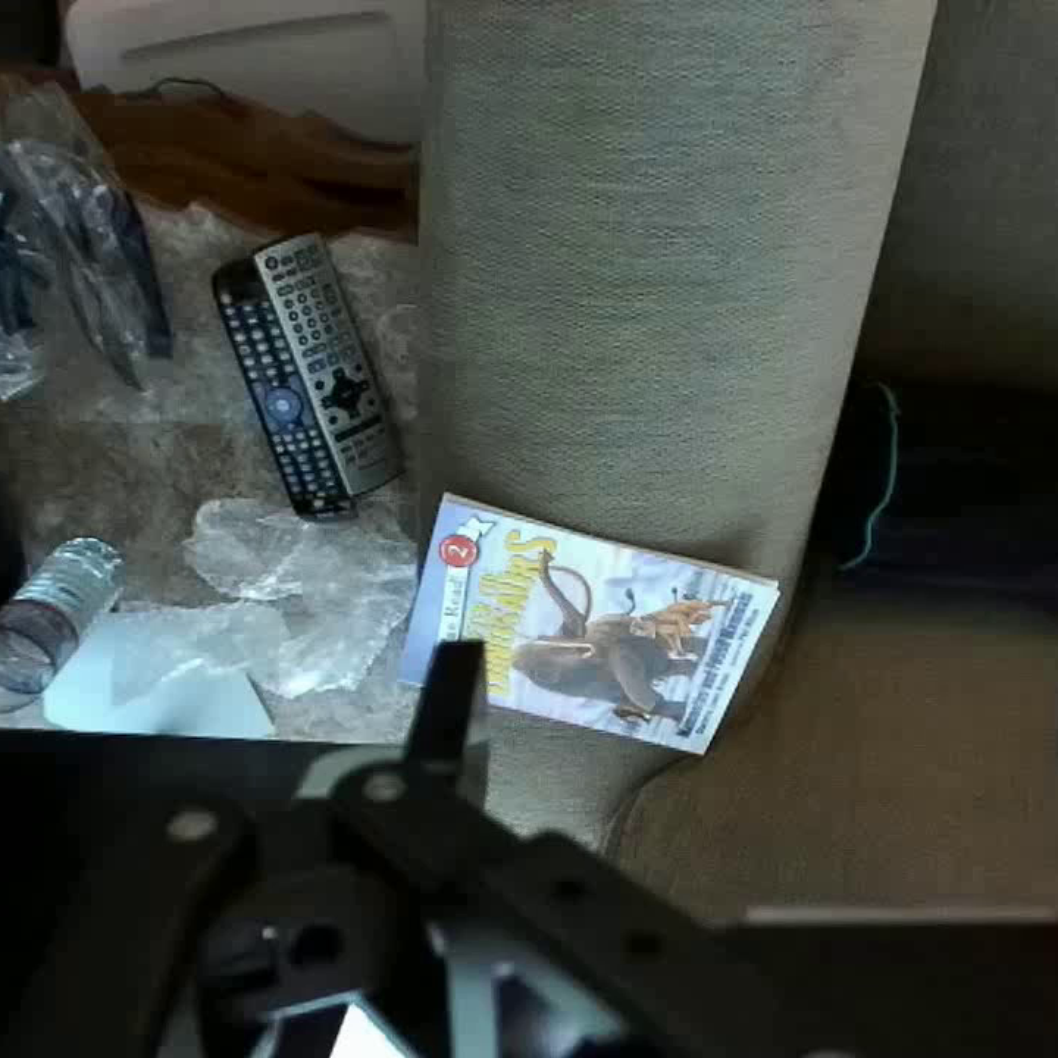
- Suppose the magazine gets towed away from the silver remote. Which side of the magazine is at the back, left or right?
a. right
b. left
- b
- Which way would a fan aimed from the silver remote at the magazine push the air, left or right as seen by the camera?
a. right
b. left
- a
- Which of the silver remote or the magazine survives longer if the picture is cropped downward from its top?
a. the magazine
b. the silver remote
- a
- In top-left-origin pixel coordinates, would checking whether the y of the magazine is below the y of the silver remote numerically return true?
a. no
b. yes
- a
